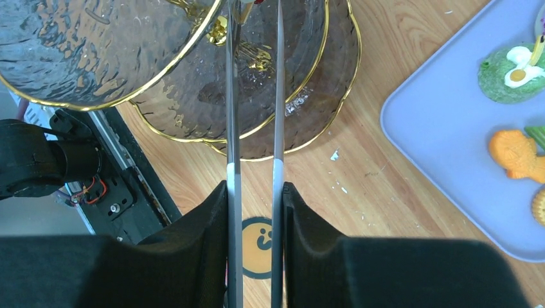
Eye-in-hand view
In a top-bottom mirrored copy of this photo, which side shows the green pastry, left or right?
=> right
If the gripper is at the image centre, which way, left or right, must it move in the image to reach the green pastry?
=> right
